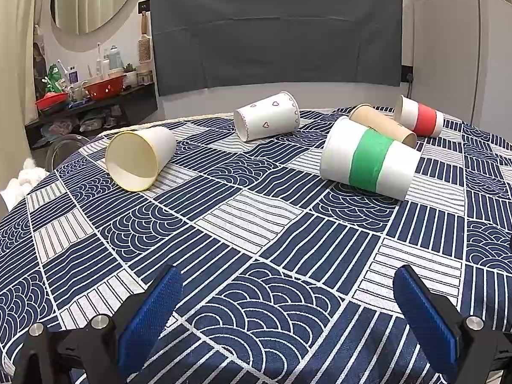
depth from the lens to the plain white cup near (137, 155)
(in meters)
0.271 meters
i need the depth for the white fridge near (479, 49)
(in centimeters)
63.4 centimeters
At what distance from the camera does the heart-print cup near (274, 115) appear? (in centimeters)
39.1 centimeters
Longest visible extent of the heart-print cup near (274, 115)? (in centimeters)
10.6 centimeters
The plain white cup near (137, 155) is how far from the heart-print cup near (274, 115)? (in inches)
8.3 inches
